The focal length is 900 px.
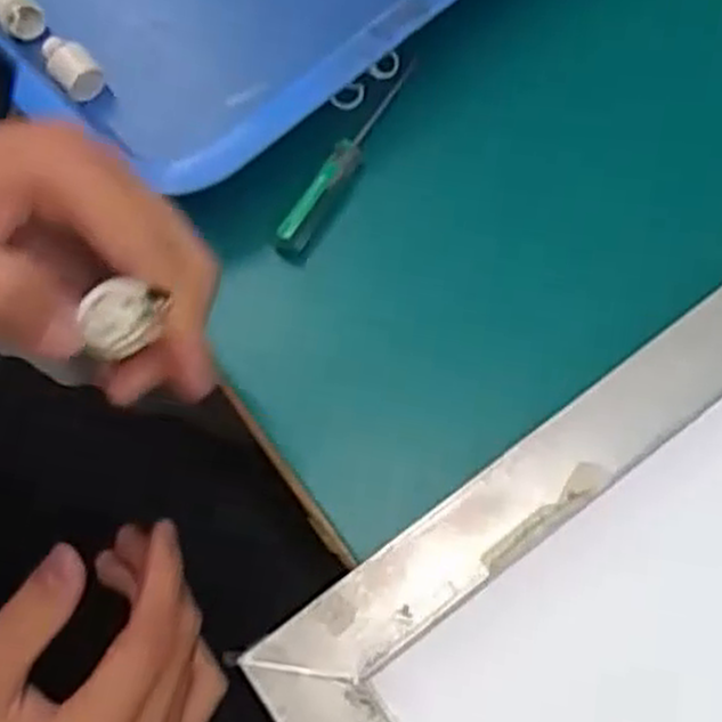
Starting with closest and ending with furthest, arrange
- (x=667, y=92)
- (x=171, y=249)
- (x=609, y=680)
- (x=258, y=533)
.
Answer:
(x=171, y=249) < (x=609, y=680) < (x=667, y=92) < (x=258, y=533)

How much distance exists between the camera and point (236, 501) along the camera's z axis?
0.57 m

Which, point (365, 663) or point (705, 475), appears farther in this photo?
point (705, 475)

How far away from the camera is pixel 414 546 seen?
31.6 cm

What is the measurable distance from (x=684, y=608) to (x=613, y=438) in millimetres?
84

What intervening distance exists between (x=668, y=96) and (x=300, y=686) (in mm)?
328

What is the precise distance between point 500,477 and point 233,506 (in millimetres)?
281

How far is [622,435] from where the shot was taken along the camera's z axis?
12.88 inches

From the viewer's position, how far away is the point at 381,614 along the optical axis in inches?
12.19

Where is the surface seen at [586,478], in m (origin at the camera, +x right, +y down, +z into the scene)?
(0.079, 0.040, 0.321)

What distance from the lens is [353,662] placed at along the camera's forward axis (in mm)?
305

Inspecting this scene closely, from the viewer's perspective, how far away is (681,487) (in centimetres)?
36.4

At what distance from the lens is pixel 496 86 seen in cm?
45.0

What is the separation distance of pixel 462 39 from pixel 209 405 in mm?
273

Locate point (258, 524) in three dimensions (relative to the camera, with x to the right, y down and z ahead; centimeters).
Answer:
(-6.4, 9.9, 56.7)

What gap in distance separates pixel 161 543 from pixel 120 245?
5.28 inches

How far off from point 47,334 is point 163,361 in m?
0.04

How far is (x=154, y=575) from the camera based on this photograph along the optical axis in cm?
34.3

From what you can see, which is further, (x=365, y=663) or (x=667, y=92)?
(x=667, y=92)

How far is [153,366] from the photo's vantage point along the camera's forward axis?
273 millimetres

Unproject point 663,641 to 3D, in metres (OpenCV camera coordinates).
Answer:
(0.117, 0.107, 0.360)

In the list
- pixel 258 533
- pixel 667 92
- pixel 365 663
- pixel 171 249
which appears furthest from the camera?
pixel 258 533
